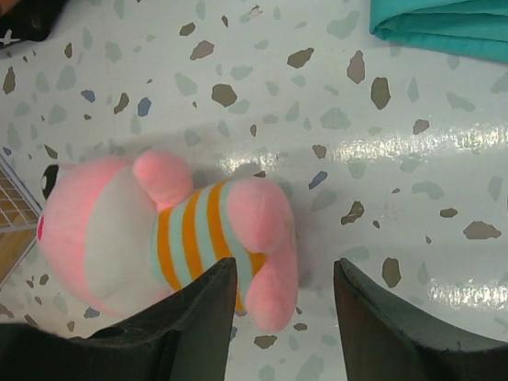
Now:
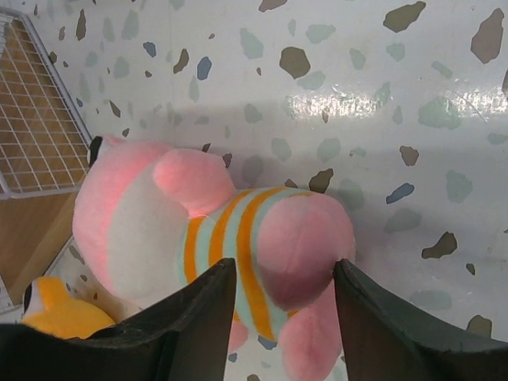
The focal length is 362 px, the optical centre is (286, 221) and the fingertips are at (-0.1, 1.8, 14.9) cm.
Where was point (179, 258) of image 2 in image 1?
[151, 245]
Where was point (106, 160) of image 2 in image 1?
[76, 172]
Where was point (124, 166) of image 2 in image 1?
[98, 171]
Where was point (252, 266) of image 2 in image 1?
[223, 234]
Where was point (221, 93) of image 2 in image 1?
[162, 125]
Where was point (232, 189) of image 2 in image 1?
[191, 186]
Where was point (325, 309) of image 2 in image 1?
[280, 262]
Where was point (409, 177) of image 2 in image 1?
[322, 166]
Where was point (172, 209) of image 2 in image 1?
[144, 203]
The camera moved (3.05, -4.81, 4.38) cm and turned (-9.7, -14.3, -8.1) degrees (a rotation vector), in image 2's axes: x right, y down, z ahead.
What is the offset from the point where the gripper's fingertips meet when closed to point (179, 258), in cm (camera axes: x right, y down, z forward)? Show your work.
Match in image 1: (151, 245)
Lens distortion: small
Corrected for the turn = (151, 245) rotated by (9.7, 14.3, 8.1) degrees = (249, 172)
Disparity in y = 172 - 258 = -86 px
Pixels from centre = 172 - 221 = -49 px
Depth = (focal length × move down - pixels from centre × move ahead) / disparity = (362 × (-4.81) - (-49) × 4.38) / (-86) = (-1741.22 - (-214.62)) / (-86) = -1526.6 / (-86) = 17.8 cm
Right of the camera = (x - centre x) × depth / focal length = (179 - 286) × 17.8 / 362 = -5.3 cm
Down from the camera = (y - centre y) × depth / focal length = (258 - 221) × 17.8 / 362 = 1.8 cm
From the fingertips = (right, down, depth) - fingertips = (-5.3, 1.8, 17.8) - (-0.1, 1.8, 14.9) = (-5.2, 0.0, 2.9) cm
Would closing now pinch that exact spot? no
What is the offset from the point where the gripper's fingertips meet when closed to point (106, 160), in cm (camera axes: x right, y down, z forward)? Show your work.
Match in image 1: (76, 172)
Lens distortion: small
Corrected for the turn = (76, 172) rotated by (9.7, 14.3, 8.1) degrees = (190, 94)
Disparity in x = 190 - 106 = 84 px
Pixels from centre = 190 - 286 = -96 px
Depth = (focal length × move right - pixels from centre × move ahead) / disparity = (362 × 3.05 - (-96) × 4.38) / 84 = (1104.1 - (-420.48)) / 84 = 1524.58 / 84 = 18.1 cm
Right of the camera = (x - centre x) × depth / focal length = (106 - 286) × 18.1 / 362 = -9.0 cm
Down from the camera = (y - centre y) × depth / focal length = (160 - 221) × 18.1 / 362 = -3.1 cm
From the fingertips = (right, down, depth) - fingertips = (-9.0, -3.1, 18.1) - (-0.1, 1.8, 14.9) = (-8.9, -4.9, 3.2) cm
Would closing now pinch that exact spot? no
